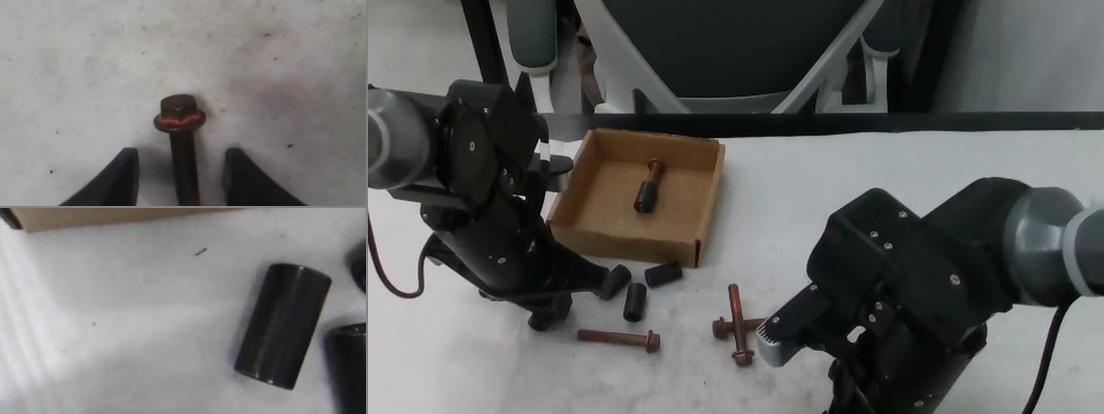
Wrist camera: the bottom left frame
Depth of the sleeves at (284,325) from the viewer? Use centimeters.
11.0 cm
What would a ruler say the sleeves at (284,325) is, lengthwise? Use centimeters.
3.4 cm
